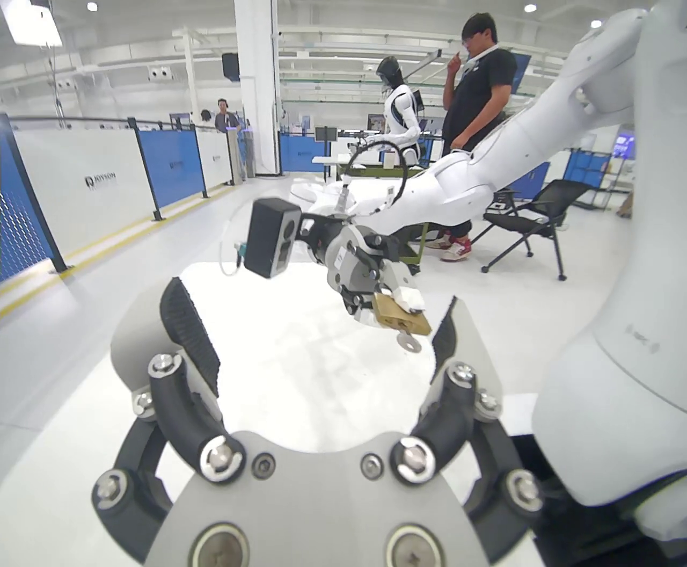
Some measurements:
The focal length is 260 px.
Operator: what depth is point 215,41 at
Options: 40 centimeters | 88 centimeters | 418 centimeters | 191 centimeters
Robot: 418 centimeters
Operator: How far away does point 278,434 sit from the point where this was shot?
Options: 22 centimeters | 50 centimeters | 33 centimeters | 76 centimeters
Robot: 33 centimeters
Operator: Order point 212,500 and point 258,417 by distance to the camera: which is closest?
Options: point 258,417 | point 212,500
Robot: point 212,500
